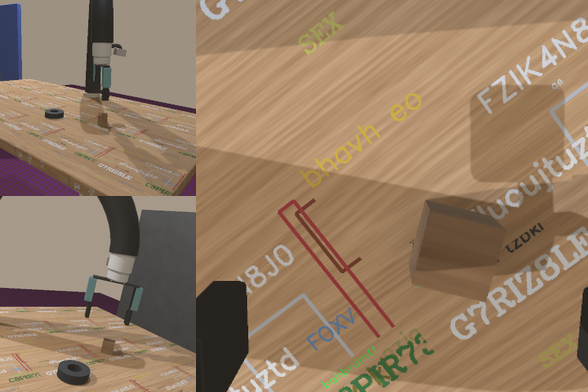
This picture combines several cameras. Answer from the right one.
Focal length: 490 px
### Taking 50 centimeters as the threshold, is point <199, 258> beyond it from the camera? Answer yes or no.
No

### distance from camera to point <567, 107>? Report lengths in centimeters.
22.9 centimeters

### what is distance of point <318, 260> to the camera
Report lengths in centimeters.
23.9 centimeters

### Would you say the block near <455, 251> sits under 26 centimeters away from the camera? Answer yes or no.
Yes

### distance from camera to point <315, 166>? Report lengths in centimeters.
23.2 centimeters

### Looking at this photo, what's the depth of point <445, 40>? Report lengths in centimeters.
22.5 centimeters

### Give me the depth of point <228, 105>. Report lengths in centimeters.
22.8 centimeters

